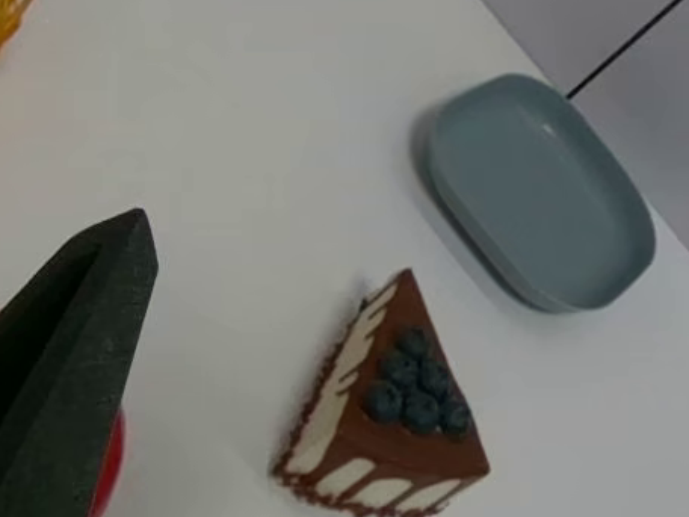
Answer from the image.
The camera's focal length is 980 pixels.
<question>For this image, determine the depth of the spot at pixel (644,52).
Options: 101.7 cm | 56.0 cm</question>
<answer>56.0 cm</answer>
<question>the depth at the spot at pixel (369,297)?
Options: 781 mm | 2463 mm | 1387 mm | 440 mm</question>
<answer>440 mm</answer>
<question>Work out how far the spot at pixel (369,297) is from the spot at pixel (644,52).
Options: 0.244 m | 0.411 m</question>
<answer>0.244 m</answer>
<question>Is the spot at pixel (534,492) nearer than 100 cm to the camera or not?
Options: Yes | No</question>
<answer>Yes</answer>
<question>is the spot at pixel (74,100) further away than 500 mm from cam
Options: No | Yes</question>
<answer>No</answer>
